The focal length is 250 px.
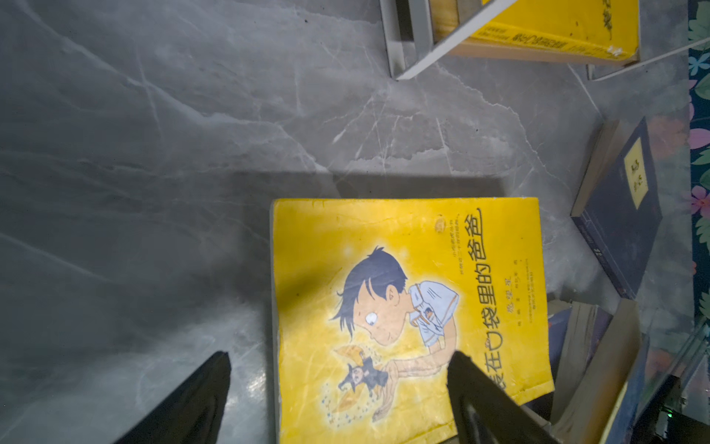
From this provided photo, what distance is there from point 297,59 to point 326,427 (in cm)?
18.6

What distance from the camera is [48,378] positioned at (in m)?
0.097

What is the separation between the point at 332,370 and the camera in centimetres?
13.2

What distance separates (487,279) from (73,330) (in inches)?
8.95

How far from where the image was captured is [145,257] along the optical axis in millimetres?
110

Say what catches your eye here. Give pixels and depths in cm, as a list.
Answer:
- cartoon boy (407, 308): 15.2 cm

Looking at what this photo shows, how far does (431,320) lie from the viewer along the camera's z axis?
159 mm

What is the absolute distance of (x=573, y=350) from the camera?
9.65 inches

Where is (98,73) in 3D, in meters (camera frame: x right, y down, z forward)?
(-0.099, -0.058, 0.101)

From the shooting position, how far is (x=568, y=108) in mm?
263

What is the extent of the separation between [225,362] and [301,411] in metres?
0.059

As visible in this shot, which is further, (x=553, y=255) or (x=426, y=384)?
(x=553, y=255)

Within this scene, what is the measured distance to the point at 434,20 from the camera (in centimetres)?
13.0

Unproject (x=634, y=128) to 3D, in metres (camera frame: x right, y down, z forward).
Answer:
(0.337, -0.103, 0.285)

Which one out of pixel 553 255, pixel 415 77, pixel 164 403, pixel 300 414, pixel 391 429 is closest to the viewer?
pixel 164 403

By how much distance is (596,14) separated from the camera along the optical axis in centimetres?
17.9

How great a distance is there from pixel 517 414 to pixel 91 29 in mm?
192

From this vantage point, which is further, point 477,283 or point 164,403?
point 477,283
